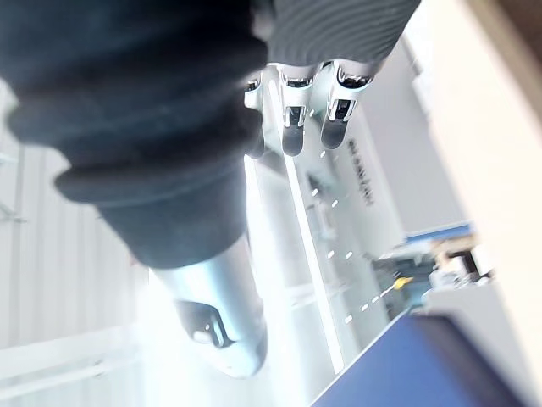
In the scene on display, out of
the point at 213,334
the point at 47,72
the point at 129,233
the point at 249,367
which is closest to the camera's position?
the point at 47,72

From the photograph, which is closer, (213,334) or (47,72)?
(47,72)

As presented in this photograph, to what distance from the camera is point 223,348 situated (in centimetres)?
10.2

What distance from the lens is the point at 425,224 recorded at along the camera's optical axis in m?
1.075

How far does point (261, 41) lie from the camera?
0.228ft

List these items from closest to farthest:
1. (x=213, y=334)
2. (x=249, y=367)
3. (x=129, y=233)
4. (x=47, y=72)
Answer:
(x=47, y=72) → (x=129, y=233) → (x=213, y=334) → (x=249, y=367)

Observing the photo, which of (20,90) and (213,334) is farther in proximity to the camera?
(213,334)

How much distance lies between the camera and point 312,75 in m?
0.129

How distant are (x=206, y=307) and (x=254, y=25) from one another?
86 mm

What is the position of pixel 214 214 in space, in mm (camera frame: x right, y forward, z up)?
(-14, 76, -1)

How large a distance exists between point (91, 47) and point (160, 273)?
60 millimetres

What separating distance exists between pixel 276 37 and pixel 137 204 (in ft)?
0.219

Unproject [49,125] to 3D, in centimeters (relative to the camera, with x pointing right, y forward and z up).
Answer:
(-4.3, 5.2, 1.7)

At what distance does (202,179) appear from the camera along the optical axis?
0.218 ft

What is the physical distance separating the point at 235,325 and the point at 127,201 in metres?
0.063

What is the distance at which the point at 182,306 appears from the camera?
0.291 feet

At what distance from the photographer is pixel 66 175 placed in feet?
0.201

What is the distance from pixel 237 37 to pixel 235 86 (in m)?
0.011

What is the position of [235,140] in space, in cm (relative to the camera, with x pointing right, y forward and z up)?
(-0.8, 6.9, 1.9)

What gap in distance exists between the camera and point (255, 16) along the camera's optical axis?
0.066m

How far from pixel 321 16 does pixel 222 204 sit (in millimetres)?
68

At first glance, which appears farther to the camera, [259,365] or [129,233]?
[259,365]

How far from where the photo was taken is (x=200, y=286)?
0.084 m
